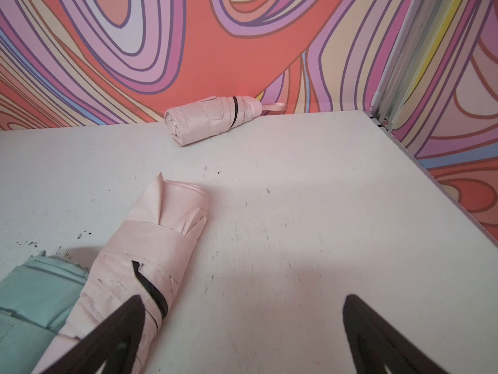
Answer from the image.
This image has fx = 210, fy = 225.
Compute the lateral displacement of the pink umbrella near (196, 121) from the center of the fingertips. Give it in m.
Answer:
About 0.074 meters to the left.
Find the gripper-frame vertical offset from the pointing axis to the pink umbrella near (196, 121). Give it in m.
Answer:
Go 0.031 meters up.
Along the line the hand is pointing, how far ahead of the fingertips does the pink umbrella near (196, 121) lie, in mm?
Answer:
251 millimeters along the approach axis.
